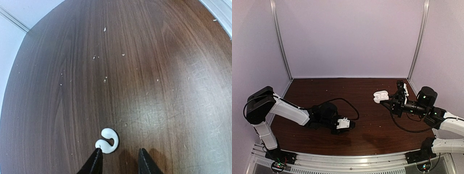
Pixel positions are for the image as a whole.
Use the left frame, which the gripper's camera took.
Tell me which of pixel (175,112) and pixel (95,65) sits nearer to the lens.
pixel (175,112)
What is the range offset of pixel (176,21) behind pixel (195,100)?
~39 mm
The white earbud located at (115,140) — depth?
~128 mm
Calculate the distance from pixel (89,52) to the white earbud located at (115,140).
~144 mm
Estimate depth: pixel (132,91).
~141 mm
